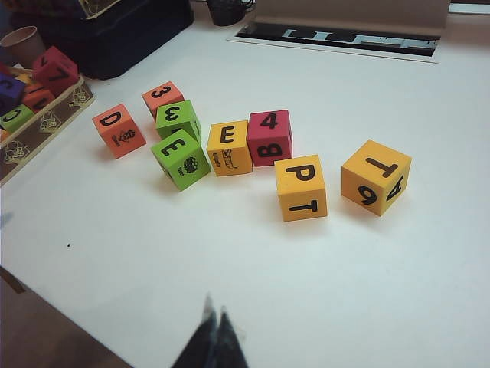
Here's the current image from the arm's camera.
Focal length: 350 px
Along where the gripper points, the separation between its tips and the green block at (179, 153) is 32.9 cm.
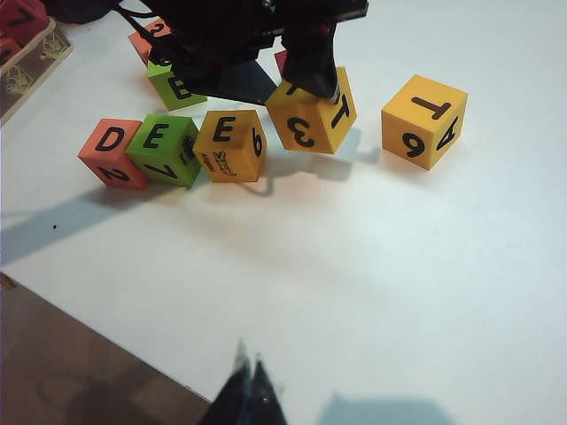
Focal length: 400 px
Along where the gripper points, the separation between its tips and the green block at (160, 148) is 28.8 cm.
